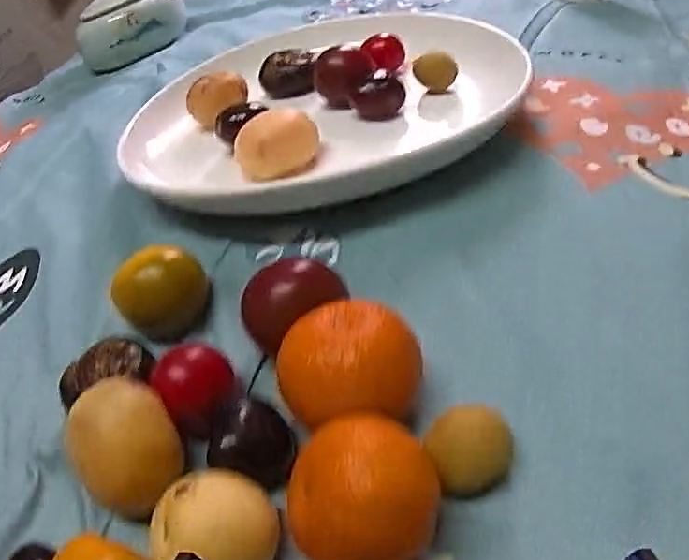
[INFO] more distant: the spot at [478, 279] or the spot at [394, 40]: the spot at [394, 40]
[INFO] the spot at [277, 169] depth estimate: 29.9 cm
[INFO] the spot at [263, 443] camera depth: 17.1 cm
